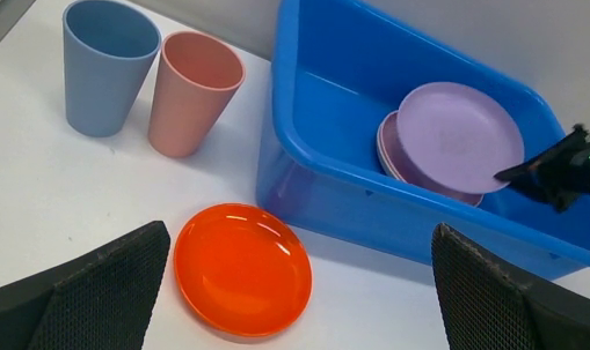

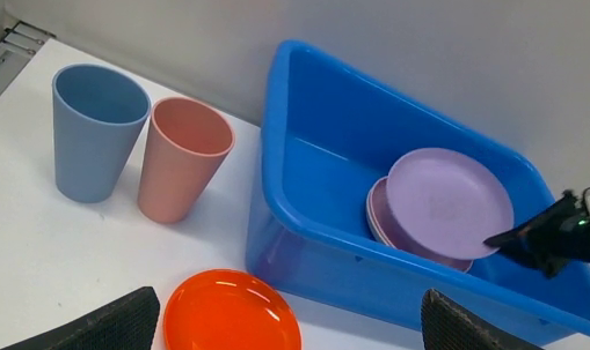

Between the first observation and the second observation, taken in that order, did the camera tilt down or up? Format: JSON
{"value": "up"}

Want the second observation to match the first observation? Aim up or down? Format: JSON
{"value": "down"}

